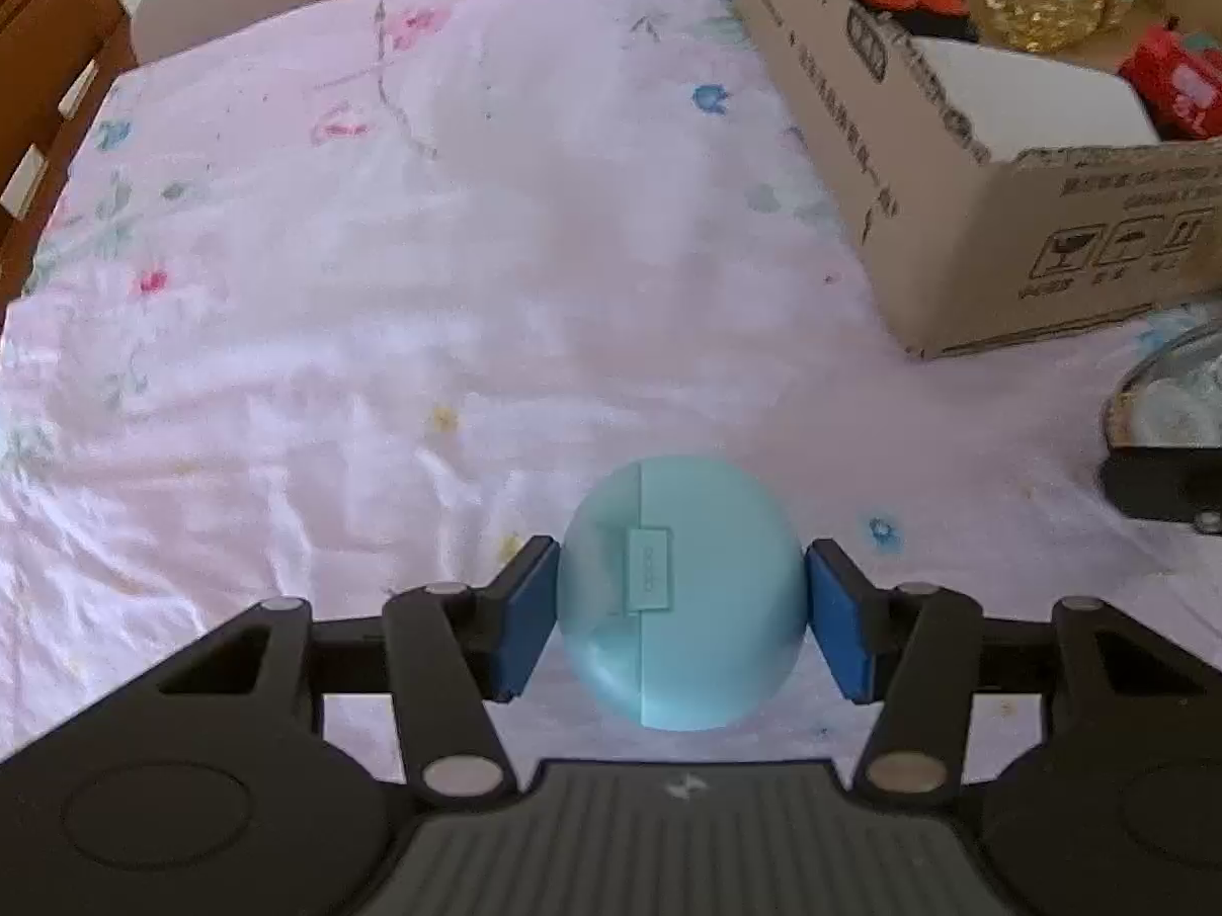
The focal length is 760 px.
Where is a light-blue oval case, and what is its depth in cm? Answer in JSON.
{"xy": [680, 593], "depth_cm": 13.3}
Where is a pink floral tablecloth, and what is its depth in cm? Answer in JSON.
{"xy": [371, 304], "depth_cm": 21.3}
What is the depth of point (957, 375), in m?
0.208
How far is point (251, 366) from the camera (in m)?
0.201
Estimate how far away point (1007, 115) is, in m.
0.191
